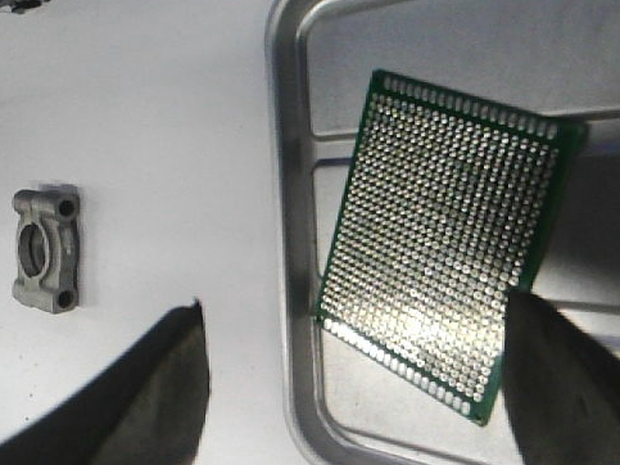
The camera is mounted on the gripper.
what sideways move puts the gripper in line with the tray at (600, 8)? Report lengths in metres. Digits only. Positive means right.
0.055
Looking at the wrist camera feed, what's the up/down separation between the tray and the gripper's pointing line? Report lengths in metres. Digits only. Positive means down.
-0.055
